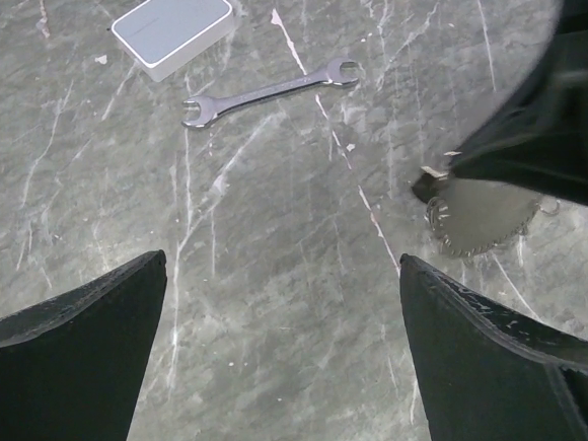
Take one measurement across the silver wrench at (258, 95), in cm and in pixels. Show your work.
Physical size ≈ 14.1 cm
Edge pixels: (198, 112), (342, 74)
Size in the image = sqrt((342 - 198)^2 + (112 - 74)^2) = 149 px
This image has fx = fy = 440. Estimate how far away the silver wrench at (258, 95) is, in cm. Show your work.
Distance = focal length * physical size / size in the image = 440 * 14.1 / 149 = 41.6 cm
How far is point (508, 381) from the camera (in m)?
0.072
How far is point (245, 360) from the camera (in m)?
0.332
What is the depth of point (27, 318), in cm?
8.9
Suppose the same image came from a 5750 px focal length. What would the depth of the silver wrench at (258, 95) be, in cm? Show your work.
Distance = focal length * physical size / size in the image = 5750 * 14.1 / 149 = 544.1 cm
